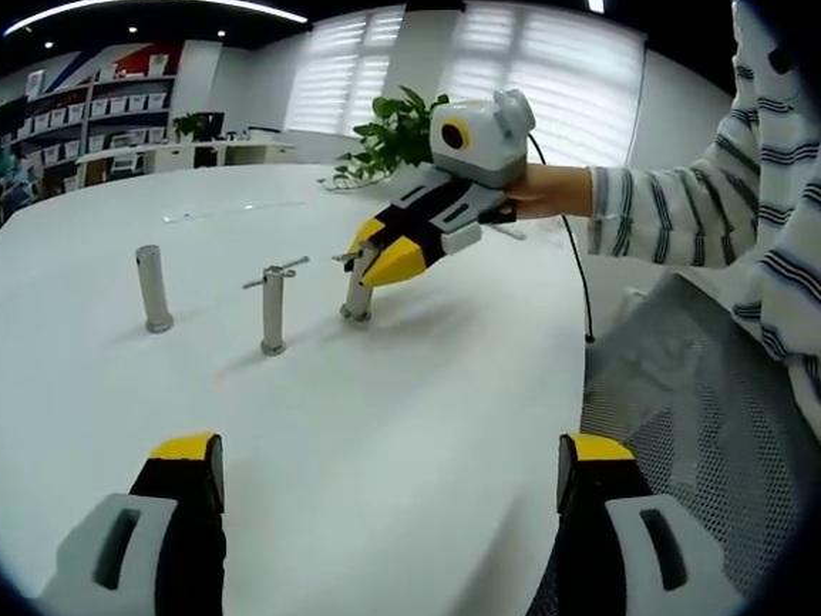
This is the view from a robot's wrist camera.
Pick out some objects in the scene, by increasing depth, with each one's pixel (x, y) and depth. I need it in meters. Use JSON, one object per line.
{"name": "metal cylinder post", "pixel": [160, 319], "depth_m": 0.186}
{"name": "green potted plant", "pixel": [399, 135], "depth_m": 0.769}
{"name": "green potted plant", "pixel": [189, 124], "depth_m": 2.214}
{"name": "white window blind", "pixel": [345, 63], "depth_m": 2.753}
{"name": "white storage box", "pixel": [155, 135], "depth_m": 3.086}

